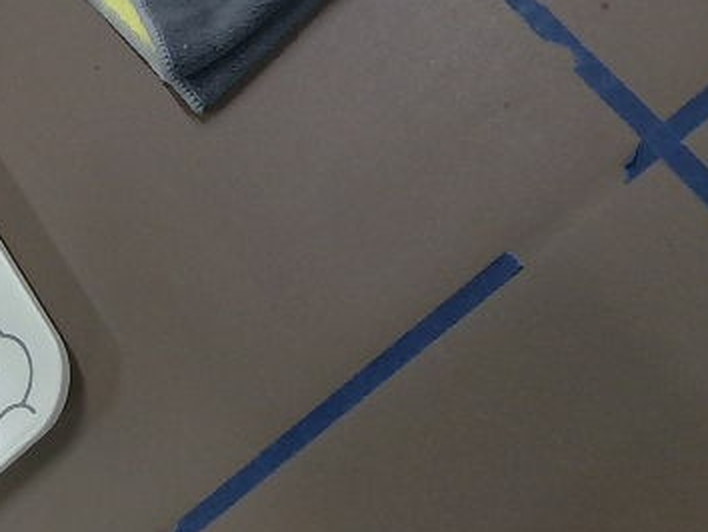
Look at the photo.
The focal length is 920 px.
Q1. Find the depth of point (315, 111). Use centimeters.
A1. That's 41.2 cm.

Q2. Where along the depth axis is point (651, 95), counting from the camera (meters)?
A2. Roughly 0.371 m.

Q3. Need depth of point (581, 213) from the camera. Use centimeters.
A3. About 37.2 cm.

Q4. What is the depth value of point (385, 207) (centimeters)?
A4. I'd say 39.6 cm.

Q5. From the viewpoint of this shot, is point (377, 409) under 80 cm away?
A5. yes

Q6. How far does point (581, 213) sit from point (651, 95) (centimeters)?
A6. Straight line: 5.3 cm.

